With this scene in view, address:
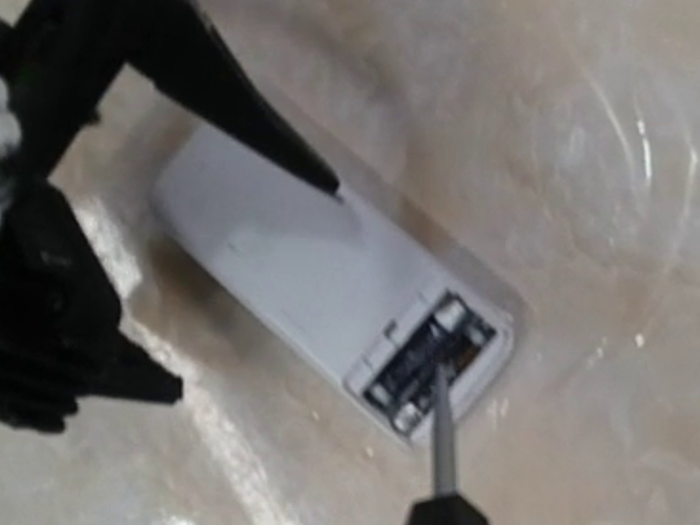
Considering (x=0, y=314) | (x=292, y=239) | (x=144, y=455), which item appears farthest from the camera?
(x=144, y=455)

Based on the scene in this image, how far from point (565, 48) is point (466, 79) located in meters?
0.036

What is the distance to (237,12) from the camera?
14.16 inches

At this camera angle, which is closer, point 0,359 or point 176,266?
point 0,359

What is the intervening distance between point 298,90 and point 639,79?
0.121 metres

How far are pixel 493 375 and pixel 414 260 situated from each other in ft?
0.151

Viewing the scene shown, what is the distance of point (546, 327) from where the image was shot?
1.031 feet

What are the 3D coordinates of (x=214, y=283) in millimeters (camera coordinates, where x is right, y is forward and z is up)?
(-49, 349, -7)

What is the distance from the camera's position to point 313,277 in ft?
1.052

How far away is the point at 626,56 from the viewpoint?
31.6cm

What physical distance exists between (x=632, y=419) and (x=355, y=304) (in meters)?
0.097

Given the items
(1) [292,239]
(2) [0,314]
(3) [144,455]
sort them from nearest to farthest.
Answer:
(2) [0,314] < (1) [292,239] < (3) [144,455]

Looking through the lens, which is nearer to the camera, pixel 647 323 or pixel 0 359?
pixel 0 359

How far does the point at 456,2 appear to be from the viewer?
1.102 feet

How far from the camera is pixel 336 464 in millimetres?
329

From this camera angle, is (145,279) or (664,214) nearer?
(664,214)

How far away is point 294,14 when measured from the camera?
35.3 cm

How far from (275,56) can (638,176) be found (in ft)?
0.451

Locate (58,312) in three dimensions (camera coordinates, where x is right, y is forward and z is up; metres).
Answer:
(-0.053, 0.175, -0.009)

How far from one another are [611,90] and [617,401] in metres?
0.104

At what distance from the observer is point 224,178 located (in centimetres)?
33.5

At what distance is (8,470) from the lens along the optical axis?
0.366 meters

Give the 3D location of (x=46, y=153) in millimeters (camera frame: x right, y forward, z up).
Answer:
(-72, 228, 26)
